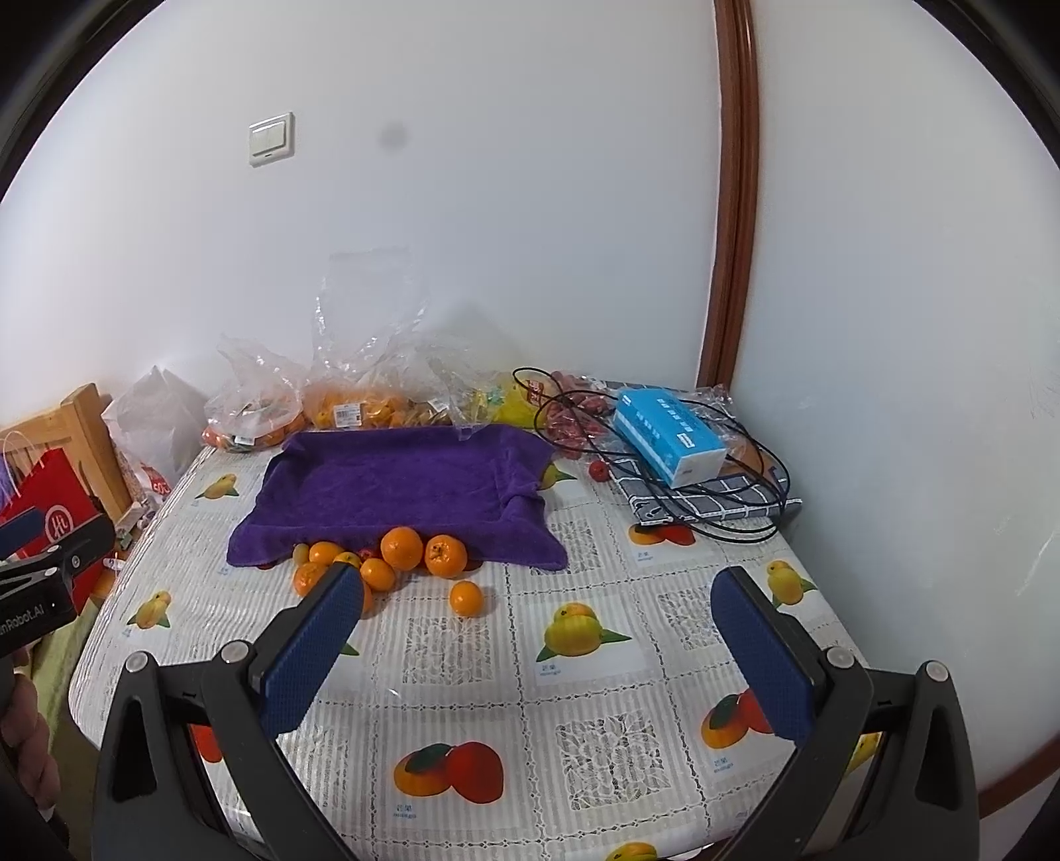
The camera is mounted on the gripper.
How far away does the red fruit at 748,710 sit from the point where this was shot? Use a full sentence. The camera is separated from the red fruit at 748,710 by 26.4 centimetres.
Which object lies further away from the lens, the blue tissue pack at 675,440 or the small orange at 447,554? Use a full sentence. Between the blue tissue pack at 675,440 and the small orange at 447,554, the object deeper in the scene is the blue tissue pack.
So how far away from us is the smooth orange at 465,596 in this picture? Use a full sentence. The smooth orange at 465,596 lies at roughly 35.0 centimetres from the camera.
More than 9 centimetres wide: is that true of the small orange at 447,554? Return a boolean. false
